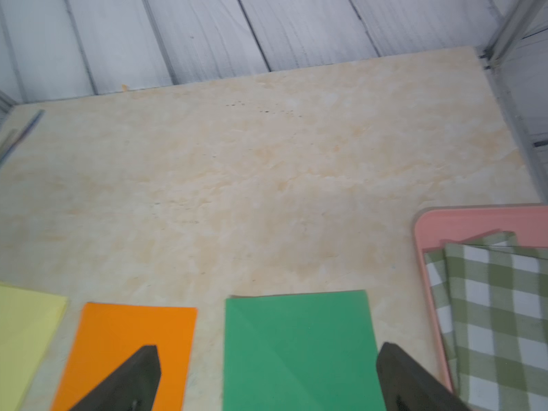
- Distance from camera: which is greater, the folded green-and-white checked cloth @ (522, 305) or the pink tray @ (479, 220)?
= pink tray
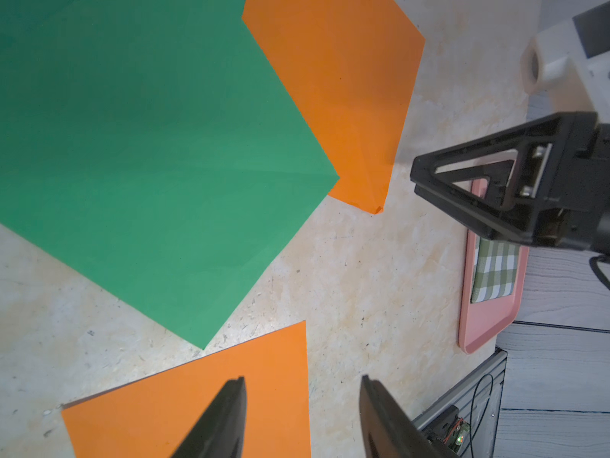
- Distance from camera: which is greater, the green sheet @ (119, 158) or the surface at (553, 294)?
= surface at (553, 294)
